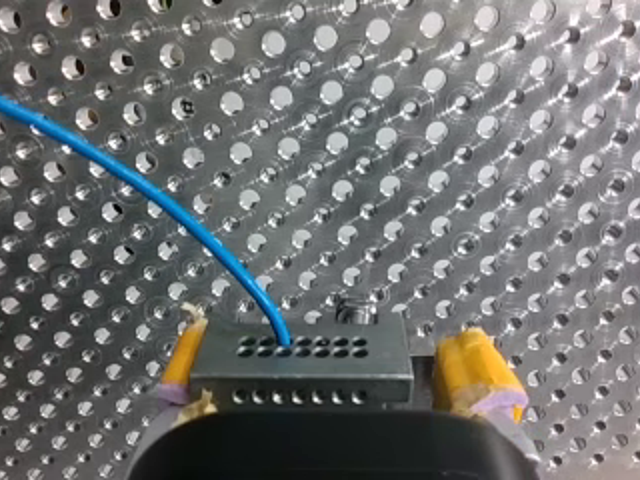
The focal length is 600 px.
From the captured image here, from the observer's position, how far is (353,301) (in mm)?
271

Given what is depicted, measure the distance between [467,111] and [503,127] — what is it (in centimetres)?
1.6

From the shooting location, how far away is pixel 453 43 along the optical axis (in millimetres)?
230

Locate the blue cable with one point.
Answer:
(151, 195)

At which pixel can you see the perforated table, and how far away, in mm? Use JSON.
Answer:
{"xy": [551, 151], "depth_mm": 242}

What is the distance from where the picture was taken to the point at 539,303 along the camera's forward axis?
0.876ft

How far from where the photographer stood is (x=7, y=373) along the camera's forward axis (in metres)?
0.298

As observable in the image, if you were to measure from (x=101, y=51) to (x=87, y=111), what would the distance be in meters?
0.025

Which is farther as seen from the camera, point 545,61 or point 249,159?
point 249,159

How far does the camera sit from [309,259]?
26.6cm

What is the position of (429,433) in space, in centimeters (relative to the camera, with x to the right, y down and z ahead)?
(1.5, 2.7, 8.2)

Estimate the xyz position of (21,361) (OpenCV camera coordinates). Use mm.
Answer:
(-145, 59, 295)

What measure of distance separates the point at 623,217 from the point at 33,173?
0.815ft

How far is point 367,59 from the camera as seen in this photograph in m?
0.234

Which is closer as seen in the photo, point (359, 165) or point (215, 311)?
point (359, 165)

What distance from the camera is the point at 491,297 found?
0.877 feet

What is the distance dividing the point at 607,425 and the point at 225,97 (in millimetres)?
234

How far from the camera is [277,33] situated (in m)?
0.232

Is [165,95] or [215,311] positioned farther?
[215,311]
